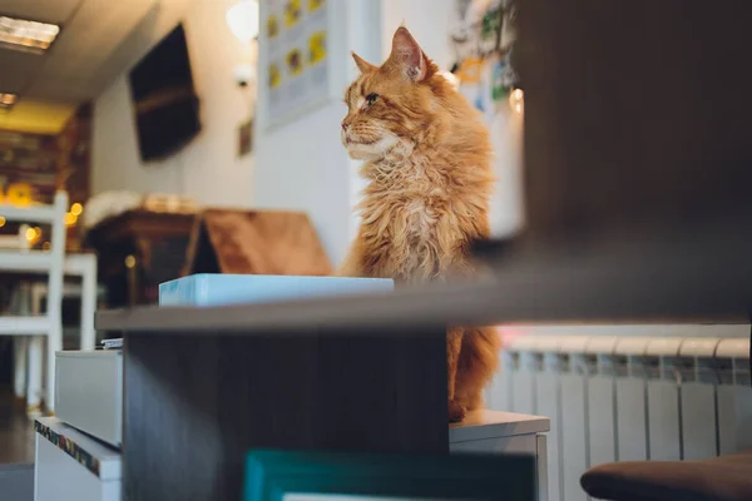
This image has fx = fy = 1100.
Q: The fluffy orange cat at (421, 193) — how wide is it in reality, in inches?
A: Just about 7.1 inches.
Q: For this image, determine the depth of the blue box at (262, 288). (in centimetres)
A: It's about 131.5 centimetres away.
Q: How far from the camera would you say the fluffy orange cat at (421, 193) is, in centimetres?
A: 150.7 centimetres, roughly.
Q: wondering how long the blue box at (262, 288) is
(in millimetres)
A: About 279 millimetres, I think.
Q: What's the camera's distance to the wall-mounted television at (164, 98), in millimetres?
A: It's about 4264 millimetres away.
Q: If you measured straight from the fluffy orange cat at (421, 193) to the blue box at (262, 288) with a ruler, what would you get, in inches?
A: Estimated: 11.9 inches.
